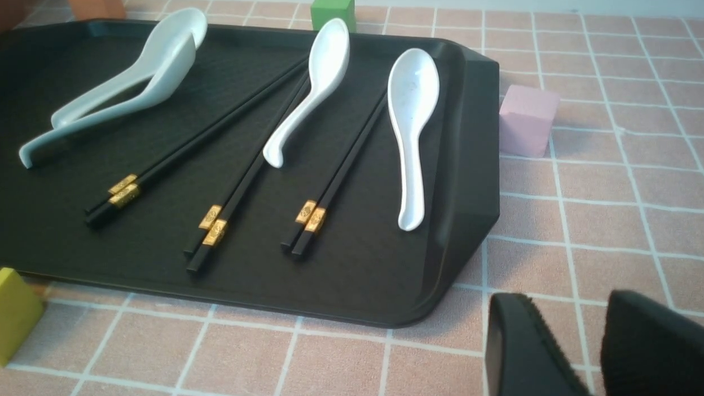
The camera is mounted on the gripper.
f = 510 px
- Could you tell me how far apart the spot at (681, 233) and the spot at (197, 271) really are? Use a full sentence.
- The estimated distance from the spot at (197, 271) to the spot at (681, 233) is 29.1 centimetres.
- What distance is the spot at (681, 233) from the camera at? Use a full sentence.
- The distance between the lens and the spot at (681, 233) is 30.6 centimetres.
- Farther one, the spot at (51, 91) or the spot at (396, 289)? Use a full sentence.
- Measured from the camera, the farther of the spot at (51, 91) and the spot at (396, 289) is the spot at (51, 91).
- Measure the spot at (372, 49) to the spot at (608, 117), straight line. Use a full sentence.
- The distance separating the spot at (372, 49) and the spot at (608, 117) is roughly 21.3 centimetres.
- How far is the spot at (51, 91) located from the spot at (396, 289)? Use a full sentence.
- The vector from the spot at (51, 91) to the spot at (396, 289) has a length of 38.2 centimetres.
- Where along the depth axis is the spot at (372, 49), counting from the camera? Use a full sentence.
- The range from the camera to the spot at (372, 49) is 48.2 centimetres.
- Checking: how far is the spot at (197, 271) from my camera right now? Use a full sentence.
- Looking through the camera, the spot at (197, 271) is about 30.6 centimetres away.
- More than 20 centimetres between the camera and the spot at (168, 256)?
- Yes
